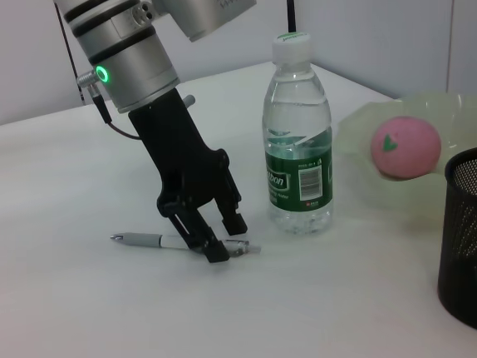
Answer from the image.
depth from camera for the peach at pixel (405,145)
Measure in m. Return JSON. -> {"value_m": 0.50}
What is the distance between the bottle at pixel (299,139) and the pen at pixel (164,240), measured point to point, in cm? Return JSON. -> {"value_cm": 17}
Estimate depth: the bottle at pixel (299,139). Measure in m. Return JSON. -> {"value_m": 0.42}
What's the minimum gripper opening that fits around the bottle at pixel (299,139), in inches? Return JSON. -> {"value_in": 2}
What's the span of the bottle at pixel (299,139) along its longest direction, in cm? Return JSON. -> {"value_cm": 18}
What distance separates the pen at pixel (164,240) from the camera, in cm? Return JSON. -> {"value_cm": 49}
